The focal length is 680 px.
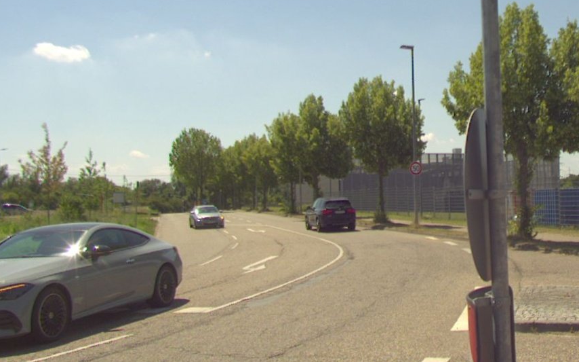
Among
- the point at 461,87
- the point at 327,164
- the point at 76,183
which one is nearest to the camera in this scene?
the point at 461,87

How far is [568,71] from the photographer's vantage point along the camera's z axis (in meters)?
19.1

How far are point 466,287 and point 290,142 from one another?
39603mm

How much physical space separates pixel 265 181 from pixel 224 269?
59.3 m

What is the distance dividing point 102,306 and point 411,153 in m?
25.5

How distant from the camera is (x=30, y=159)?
3145 cm

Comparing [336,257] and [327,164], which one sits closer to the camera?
[336,257]

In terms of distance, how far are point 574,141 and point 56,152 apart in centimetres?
2201

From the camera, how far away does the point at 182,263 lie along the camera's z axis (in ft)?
40.2

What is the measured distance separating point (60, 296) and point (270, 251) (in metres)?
16.0

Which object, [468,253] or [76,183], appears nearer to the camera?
[468,253]

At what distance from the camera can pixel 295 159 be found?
5273 cm

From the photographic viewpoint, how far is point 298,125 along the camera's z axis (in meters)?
52.0

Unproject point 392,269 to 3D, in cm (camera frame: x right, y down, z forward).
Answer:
(250, 208, 1619)

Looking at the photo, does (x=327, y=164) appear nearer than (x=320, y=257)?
No

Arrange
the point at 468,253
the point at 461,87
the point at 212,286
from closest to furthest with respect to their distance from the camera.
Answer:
1. the point at 212,286
2. the point at 468,253
3. the point at 461,87

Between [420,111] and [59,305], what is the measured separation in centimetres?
2317

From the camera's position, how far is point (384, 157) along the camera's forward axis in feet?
113

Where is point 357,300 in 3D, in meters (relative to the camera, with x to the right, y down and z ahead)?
(1.12, 1.90, 11.02)

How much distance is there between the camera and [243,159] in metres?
80.4

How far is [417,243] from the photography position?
81.7ft

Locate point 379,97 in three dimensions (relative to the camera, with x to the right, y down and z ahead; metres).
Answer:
(4.62, -4.17, 34.55)

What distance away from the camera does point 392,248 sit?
909 inches
